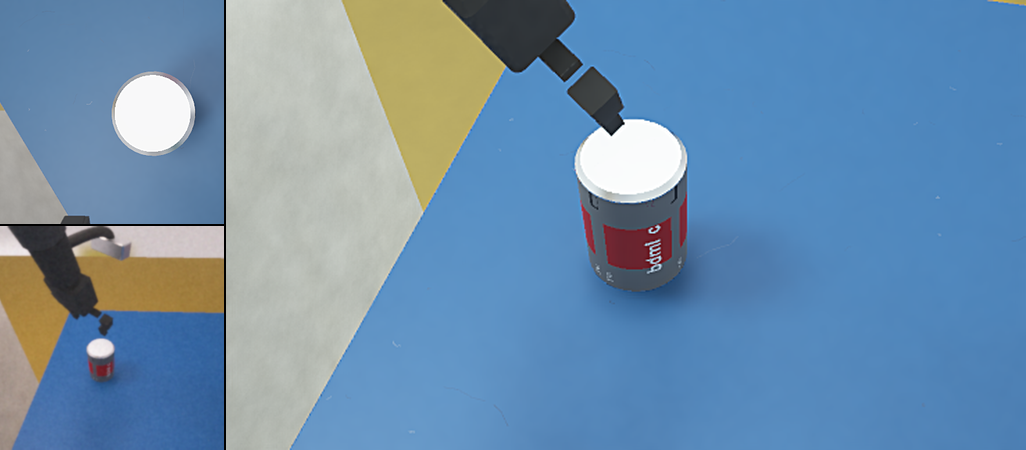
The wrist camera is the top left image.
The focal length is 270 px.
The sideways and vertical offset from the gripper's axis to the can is 0.004 m left and 0.000 m up.
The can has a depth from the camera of 0.236 m.
